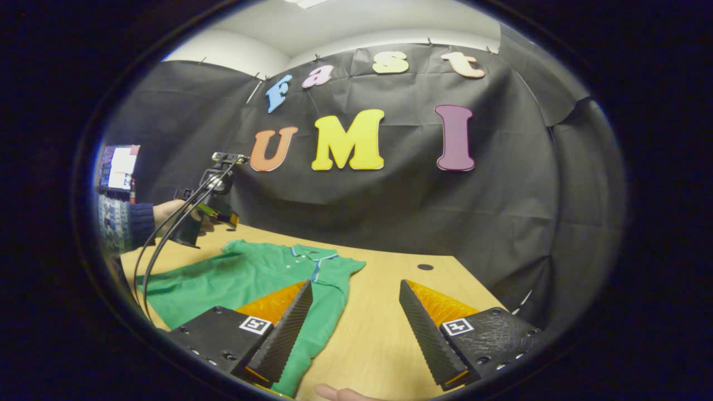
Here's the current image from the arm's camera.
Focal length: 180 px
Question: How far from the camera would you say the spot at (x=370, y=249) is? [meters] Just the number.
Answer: 0.750

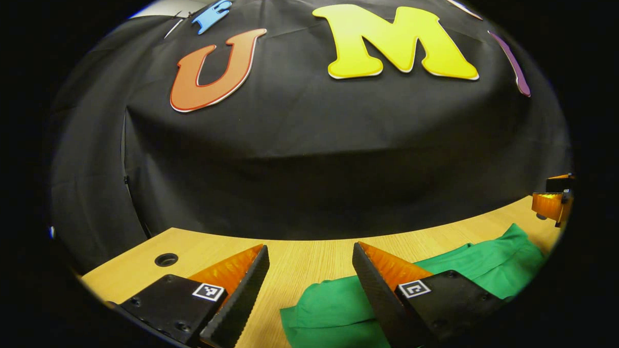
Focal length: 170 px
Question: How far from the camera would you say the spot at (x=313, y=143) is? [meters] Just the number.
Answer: 0.274

